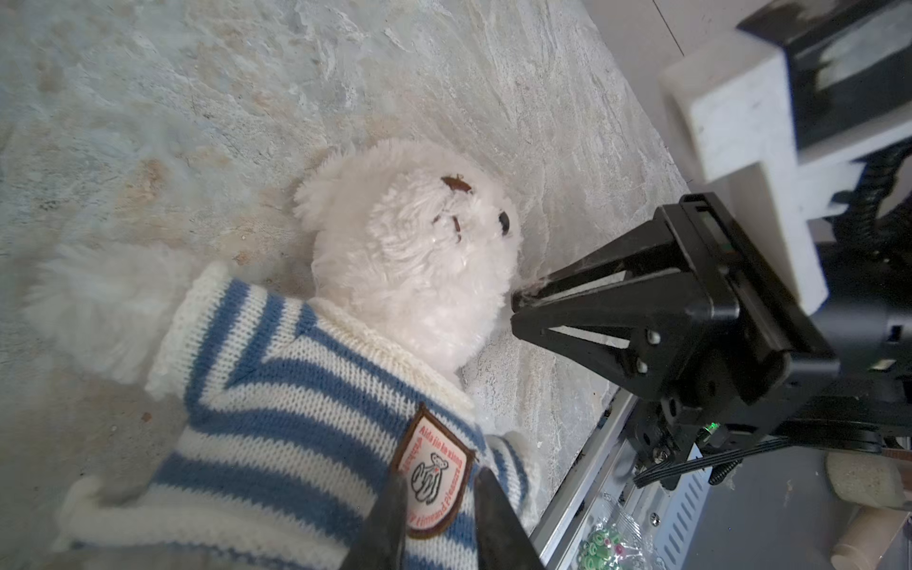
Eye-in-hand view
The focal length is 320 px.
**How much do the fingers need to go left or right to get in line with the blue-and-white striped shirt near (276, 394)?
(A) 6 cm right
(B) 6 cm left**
B

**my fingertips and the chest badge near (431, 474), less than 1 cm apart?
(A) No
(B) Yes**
A

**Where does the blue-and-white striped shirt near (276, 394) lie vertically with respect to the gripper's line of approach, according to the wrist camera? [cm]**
1 cm up.

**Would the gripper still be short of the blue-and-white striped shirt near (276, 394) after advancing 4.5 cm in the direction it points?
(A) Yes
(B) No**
B

